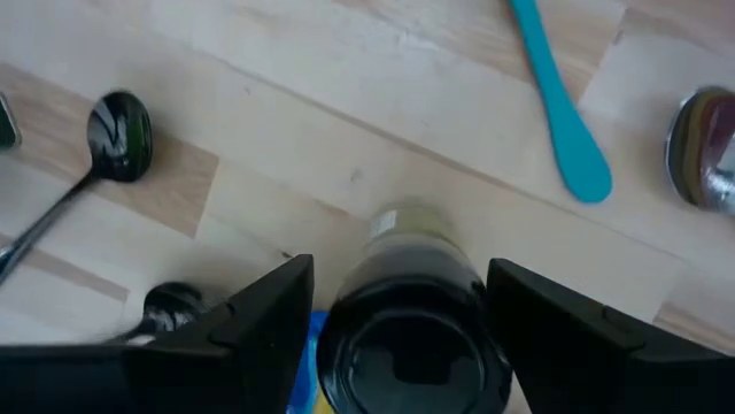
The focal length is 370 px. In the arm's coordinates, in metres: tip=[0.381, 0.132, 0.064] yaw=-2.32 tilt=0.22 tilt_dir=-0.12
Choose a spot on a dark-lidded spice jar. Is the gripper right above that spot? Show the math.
Dark-lidded spice jar: at (408, 335)
Spot straight below the gripper: (404, 273)
Error right in the image ≈ 0.003 m
Error up in the image ≈ -0.003 m
Image right, in the arm's axes = (cos(yaw), sin(yaw)) = (cos(-2.32), sin(-2.32)) = (-0.681, -0.732)
Image up, in the arm's axes = (-sin(yaw), cos(yaw)) = (0.732, -0.681)
Move = error right * image right + error up * image up = 0.003 * (-0.681, -0.732) + (-0.003) * (0.732, -0.681) = (-0.004, 0.000) m
Goal = tip + move = (0.381, 0.132) + (-0.004, 0.000) = (0.377, 0.132) m
Distance to move = sqrt((-0.004)^2 + 0.000^2) = 0.004 m
Lined up (within 0.02 m)? 0.004 < 0.02, so yes
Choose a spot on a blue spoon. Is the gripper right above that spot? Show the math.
Blue spoon: at (559, 105)
Spot straight below the gripper: (404, 273)
Error right in the image ≈ 0.064 m
Error up in the image ≈ 0.054 m
Image right, in the arm's axes = (cos(yaw), sin(yaw)) = (cos(-2.32), sin(-2.32)) = (-0.681, -0.732)
Image up, in the arm's axes = (-sin(yaw), cos(yaw)) = (0.732, -0.681)
Move = error right * image right + error up * image up = 0.064 * (-0.681, -0.732) + 0.054 * (0.732, -0.681) = (-0.004, -0.084) m
Goal = tip + move = (0.381, 0.132) + (-0.004, -0.084) = (0.377, 0.048) m
Distance to move = sqrt((-0.004)^2 + (-0.084)^2) = 0.084 m
Lined up (within 0.02 m)? 0.084 >= 0.02, so no
